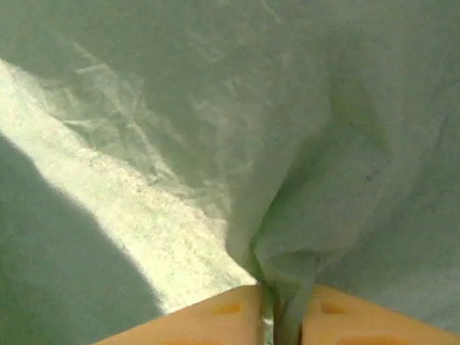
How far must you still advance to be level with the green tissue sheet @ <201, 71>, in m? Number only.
0.036

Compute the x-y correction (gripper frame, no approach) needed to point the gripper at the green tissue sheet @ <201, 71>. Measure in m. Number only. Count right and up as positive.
[-0.018, 0.038]

